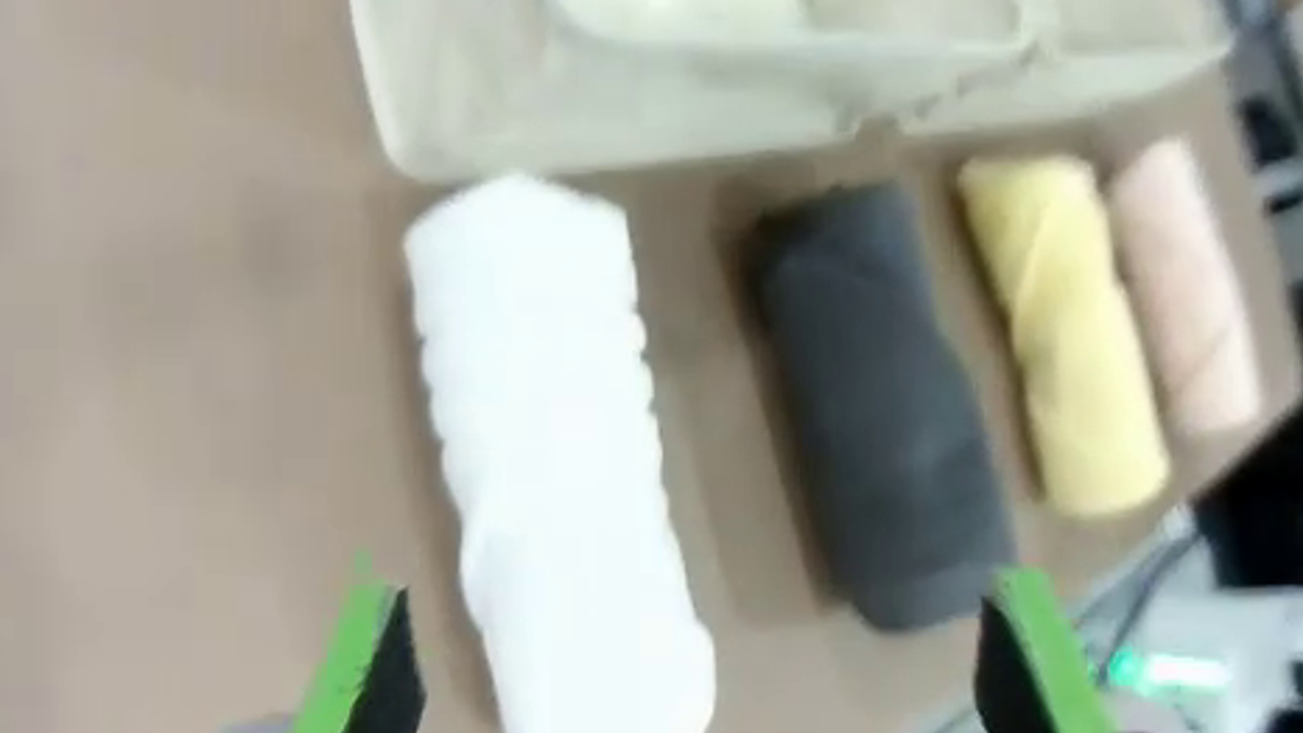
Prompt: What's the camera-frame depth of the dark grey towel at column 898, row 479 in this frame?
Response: About 443 mm

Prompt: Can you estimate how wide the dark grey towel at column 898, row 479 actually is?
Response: About 85 mm

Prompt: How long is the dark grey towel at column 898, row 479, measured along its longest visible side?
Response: About 202 mm

